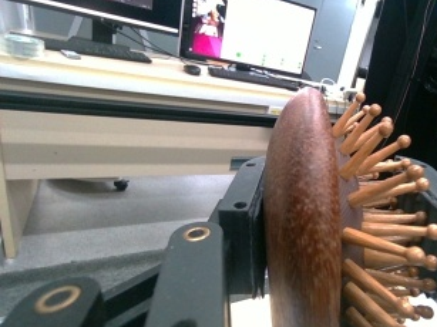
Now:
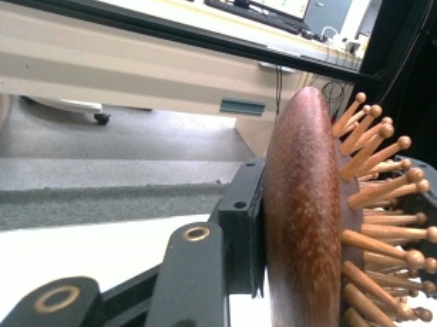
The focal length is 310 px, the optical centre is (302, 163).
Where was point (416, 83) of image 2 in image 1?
[414, 125]
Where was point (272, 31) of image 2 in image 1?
[272, 93]
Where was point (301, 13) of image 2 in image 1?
[298, 69]
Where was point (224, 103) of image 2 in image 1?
[233, 161]
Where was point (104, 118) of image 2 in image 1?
[123, 184]
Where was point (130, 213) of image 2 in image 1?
hidden
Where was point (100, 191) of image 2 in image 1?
[122, 259]
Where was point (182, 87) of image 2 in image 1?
[194, 152]
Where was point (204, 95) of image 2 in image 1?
[214, 158]
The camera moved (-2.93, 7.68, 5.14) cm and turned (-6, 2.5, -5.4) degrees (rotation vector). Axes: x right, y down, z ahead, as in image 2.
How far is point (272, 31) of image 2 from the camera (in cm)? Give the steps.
Match in image 1: (272, 93)
Lens distortion: small
Without the rotation = (272, 93) rotated by (6, -2.5, 5.4) degrees = (266, 54)
Disparity in y = 54 - 31 = 23 px
Pixels from centre = 54 - 163 = -109 px
Depth = (focal length × move down - pixels from centre × move ahead) / disparity = (310 × 7.68 - (-109) × 5.14) / 23 = (2380.8 - (-560.26)) / 23 = 2941.06 / 23 = 127.9 cm
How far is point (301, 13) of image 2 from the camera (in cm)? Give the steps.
Match in image 1: (298, 69)
Lens distortion: small
Without the rotation = (298, 69) rotated by (6, -2.5, 5.4) degrees = (295, 32)
Disparity in y = 32 - 13 = 19 px
Pixels from centre = 32 - 163 = -131 px
Depth = (focal length × move down - pixels from centre × move ahead) / disparity = (310 × 7.68 - (-131) × 5.14) / 19 = (2380.8 - (-673.34)) / 19 = 3054.14 / 19 = 160.7 cm
